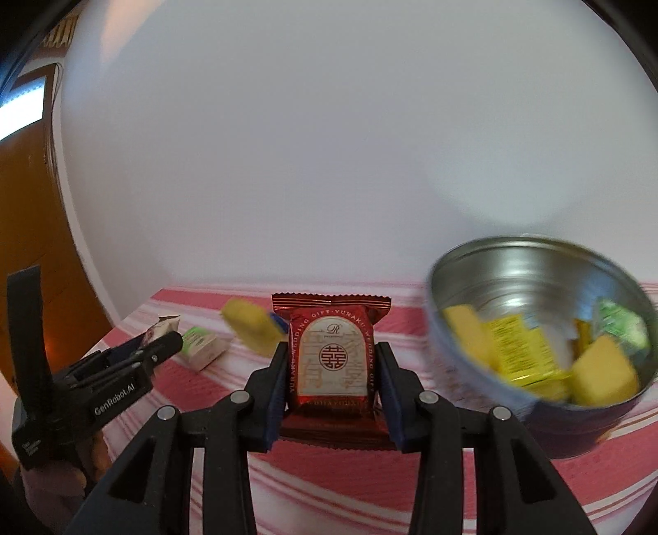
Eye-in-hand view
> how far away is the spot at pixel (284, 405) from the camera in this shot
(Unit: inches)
approx. 3.7 in
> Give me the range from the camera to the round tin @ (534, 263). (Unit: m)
approx. 0.222 m
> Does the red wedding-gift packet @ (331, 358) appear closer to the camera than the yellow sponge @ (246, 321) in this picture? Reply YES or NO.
YES
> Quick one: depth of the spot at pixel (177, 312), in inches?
approx. 15.8 in
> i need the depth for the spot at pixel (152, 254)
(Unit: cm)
approx. 55.2 cm
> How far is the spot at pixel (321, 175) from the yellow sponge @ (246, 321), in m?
approx. 0.207 m
